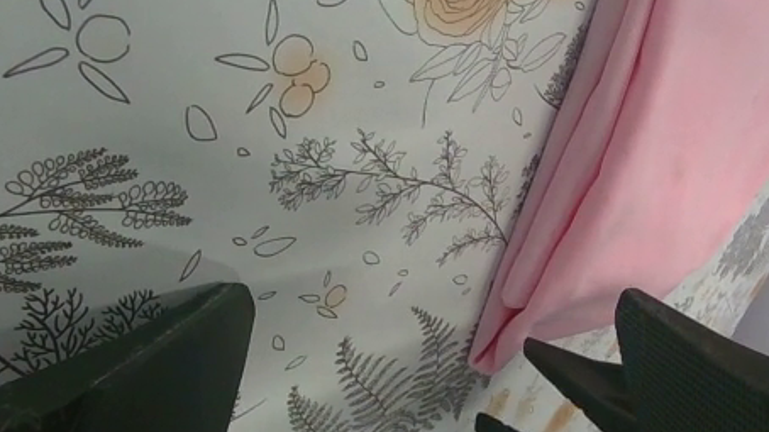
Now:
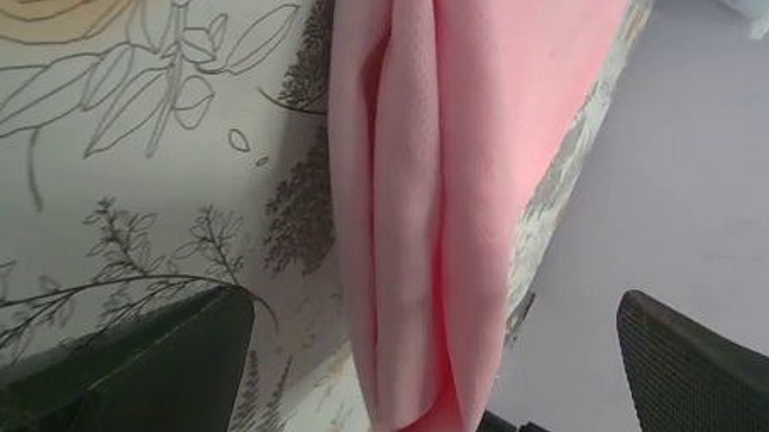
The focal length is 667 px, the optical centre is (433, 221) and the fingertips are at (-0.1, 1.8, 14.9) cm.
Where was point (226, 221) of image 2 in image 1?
[499, 170]
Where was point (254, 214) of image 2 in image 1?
[515, 172]
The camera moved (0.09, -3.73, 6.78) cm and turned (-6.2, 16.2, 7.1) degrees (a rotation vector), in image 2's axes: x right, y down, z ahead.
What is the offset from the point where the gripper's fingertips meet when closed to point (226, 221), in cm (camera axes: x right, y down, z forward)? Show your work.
In image 1: (499, 170)
Lens distortion: small
With the camera's turn undone = (499, 170) rotated by (6.2, -16.2, -7.1) degrees = (297, 99)
Parallax in y = 99 - 221 = -122 px
Pixels from centre = 99 - 221 = -122 px
Depth = (focal length · move down - pixels from centre · move ahead) / parallax = (667 · (-3.73) - (-122) · 6.78) / (-122) = (-2487.91 - (-827.16)) / (-122) = -1660.75 / (-122) = 13.6 cm
Right of the camera = (x - centre x) · depth / focal length = (226 - 433) · 13.6 / 667 = -4.2 cm
Down from the camera = (y - centre y) · depth / focal length = (221 - 221) · 13.6 / 667 = 0.0 cm
Offset = (right, down, depth) - fingertips = (-4.2, 0.0, 13.6) - (-0.1, 1.8, 14.9) = (-4.1, -1.8, -1.3) cm
Between the fingers? no
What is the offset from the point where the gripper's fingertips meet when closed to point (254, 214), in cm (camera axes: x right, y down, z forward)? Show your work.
In image 1: (515, 172)
Lens distortion: small
With the camera's turn undone = (515, 172) rotated by (6.2, -16.2, -7.1) degrees = (314, 100)
Parallax in y = 100 - 214 = -114 px
Pixels from centre = 100 - 221 = -121 px
Depth = (focal length · move down - pixels from centre · move ahead) / parallax = (667 · (-3.73) - (-121) · 6.78) / (-114) = (-2487.91 - (-820.38)) / (-114) = -1667.53 / (-114) = 14.6 cm
Right of the camera = (x - centre x) · depth / focal length = (254 - 433) · 14.6 / 667 = -3.9 cm
Down from the camera = (y - centre y) · depth / focal length = (214 - 221) · 14.6 / 667 = -0.2 cm
Offset = (right, down, depth) - fingertips = (-3.9, -0.2, 14.6) - (-0.1, 1.8, 14.9) = (-3.8, -2.0, -0.3) cm
Between the fingers? maybe
